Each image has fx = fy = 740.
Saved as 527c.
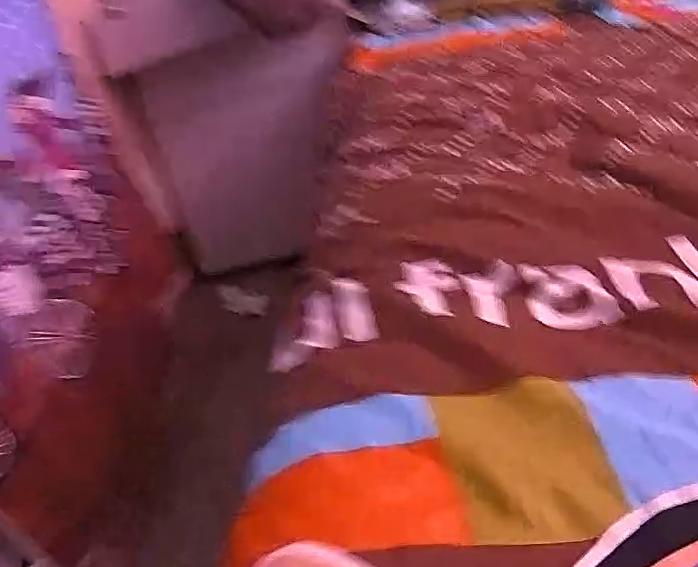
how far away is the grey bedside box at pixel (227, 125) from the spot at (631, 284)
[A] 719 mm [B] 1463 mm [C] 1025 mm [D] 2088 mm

[C]

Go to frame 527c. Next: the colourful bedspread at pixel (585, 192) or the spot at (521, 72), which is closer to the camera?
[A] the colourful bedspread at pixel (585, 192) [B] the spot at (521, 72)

[A]

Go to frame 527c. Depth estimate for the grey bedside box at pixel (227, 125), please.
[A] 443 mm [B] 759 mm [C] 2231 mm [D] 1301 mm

[D]

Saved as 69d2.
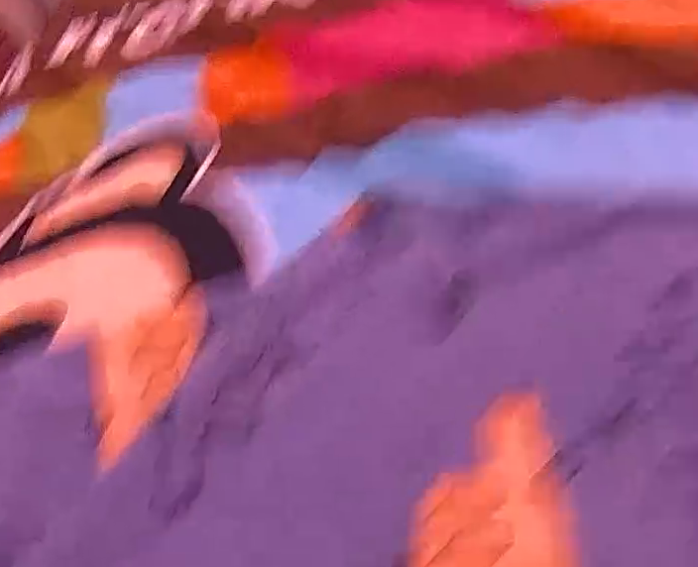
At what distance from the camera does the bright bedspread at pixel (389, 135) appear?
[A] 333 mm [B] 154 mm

[A]

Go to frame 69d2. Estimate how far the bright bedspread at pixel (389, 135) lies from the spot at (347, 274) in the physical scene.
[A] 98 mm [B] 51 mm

[A]

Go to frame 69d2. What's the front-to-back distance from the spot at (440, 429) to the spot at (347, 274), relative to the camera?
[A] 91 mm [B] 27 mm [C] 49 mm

[C]

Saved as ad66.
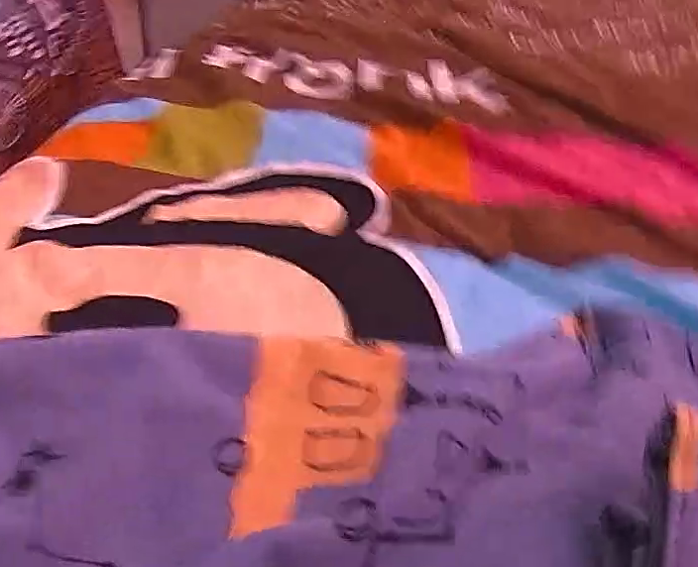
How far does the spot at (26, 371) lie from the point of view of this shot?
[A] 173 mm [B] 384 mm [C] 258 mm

[A]

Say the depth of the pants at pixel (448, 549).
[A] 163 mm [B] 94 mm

[A]

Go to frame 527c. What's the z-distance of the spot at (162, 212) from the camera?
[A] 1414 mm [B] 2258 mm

[A]

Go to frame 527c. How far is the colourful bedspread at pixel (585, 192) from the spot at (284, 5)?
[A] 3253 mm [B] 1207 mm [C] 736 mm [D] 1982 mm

[C]

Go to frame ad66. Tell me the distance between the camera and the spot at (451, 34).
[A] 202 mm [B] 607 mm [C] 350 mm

[B]

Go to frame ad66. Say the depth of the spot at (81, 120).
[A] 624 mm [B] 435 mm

[B]

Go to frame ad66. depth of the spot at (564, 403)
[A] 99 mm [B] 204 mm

[B]

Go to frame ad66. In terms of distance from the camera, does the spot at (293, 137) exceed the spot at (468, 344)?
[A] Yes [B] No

[A]

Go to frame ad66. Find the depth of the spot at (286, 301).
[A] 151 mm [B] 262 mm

[B]

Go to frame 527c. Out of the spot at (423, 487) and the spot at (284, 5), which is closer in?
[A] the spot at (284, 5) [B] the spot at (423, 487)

[B]

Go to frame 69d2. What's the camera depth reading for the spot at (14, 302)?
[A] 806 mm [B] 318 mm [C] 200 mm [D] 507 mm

[B]

